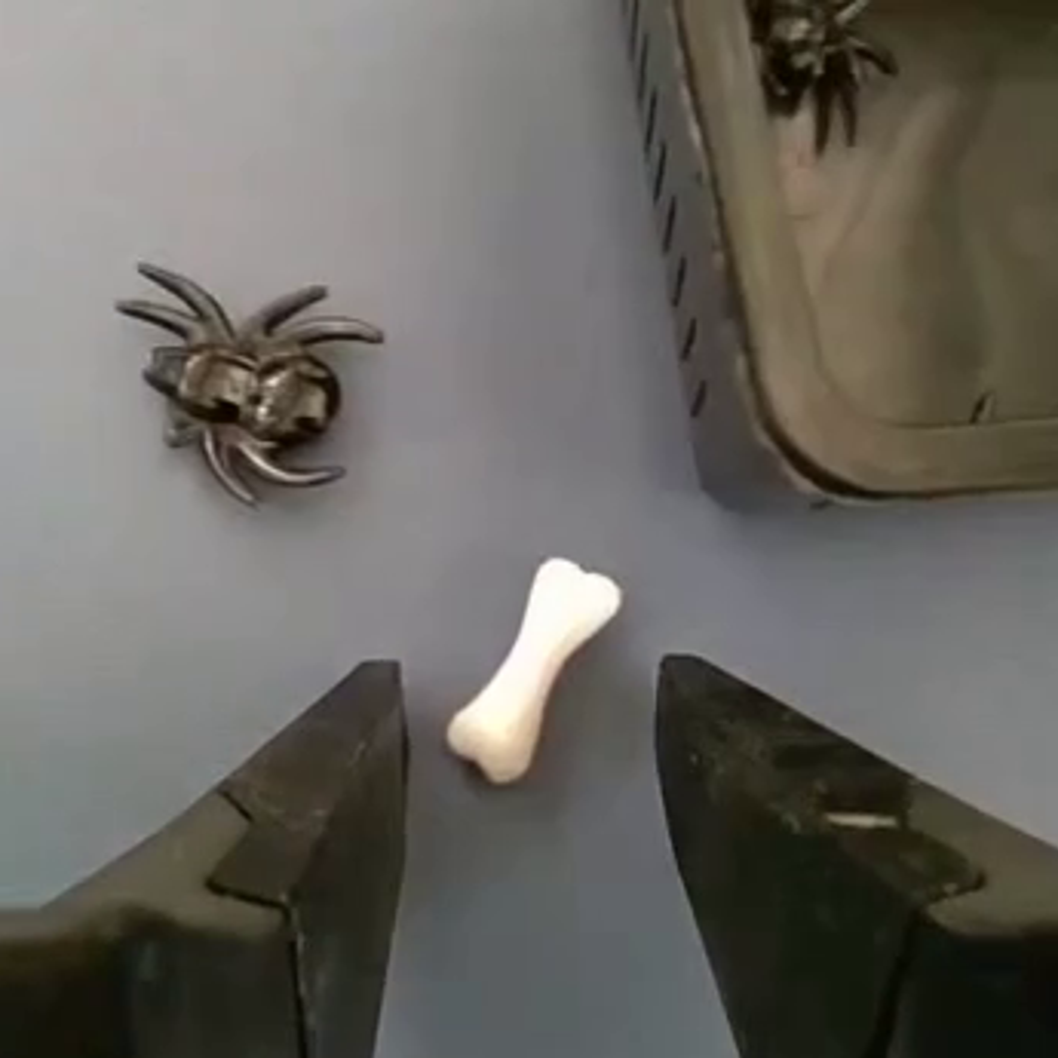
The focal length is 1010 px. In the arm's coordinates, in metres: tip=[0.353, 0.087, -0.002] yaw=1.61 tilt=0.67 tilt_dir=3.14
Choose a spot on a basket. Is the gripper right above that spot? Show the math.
Basket: pixel (1047, 280)
Where the gripper would land: (523, 721)
Gap right in the image ≈ 0.069 m
Gap up in the image ≈ 0.056 m
Image right, in the arm's axes = (cos(yaw), sin(yaw)) = (cos(1.61), sin(1.61)) = (-0.039, 0.999)
Image up, in the arm's axes = (-sin(yaw), cos(yaw)) = (-0.999, -0.039)
Move = gap right · image right + gap up · image up = 0.069 · (-0.039, 0.999) + 0.056 · (-0.999, -0.039) = (-0.059, 0.067) m
New position = tip + move = (0.353, 0.087) + (-0.059, 0.067) = (0.294, 0.154) m
Length of the move = √((-0.059)² + 0.067²) = 0.089 m
Lined up (within 0.02 m)? 0.089 ≥ 0.02, so no
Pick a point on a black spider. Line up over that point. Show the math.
Black spider: pixel (243, 378)
Where the gripper would land: (523, 721)
Gap right in the image ≈ -0.032 m
Gap up in the image ≈ 0.040 m
Image right, in the arm's axes = (cos(yaw), sin(yaw)) = (cos(1.61), sin(1.61)) = (-0.039, 0.999)
Image up, in the arm's axes = (-sin(yaw), cos(yaw)) = (-0.999, -0.039)
Move = gap right · image right + gap up · image up = -0.032 · (-0.039, 0.999) + 0.040 · (-0.999, -0.039) = (-0.039, -0.034) m
New position = tip + move = (0.353, 0.087) + (-0.039, -0.034) = (0.314, 0.053) m
Length of the move = √((-0.039)² + (-0.034)²) = 0.052 m
Lined up before the move (within 0.02 m)? 0.052 ≥ 0.02, so no
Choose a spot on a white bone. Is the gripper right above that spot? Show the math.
White bone: pixel (541, 673)
Where the gripper would land: (523, 721)
Gap right in the image ≈ 0.002 m
Gap up in the image ≈ 0.006 m
Image right, in the arm's axes = (cos(yaw), sin(yaw)) = (cos(1.61), sin(1.61)) = (-0.039, 0.999)
Image up, in the arm's axes = (-sin(yaw), cos(yaw)) = (-0.999, -0.039)
Move = gap right · image right + gap up · image up = 0.002 · (-0.039, 0.999) + 0.006 · (-0.999, -0.039) = (-0.006, 0.002) m
New position = tip + move = (0.353, 0.087) + (-0.006, 0.002) = (0.347, 0.089) m
Length of the move = √((-0.006)² + 0.002²) = 0.006 m
Lined up (within 0.02 m)? 0.006 < 0.02, so yes
